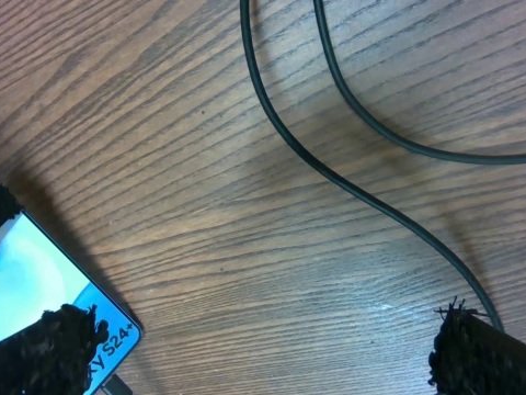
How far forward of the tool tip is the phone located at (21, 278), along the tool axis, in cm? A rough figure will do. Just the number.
11
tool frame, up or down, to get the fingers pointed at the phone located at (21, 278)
down
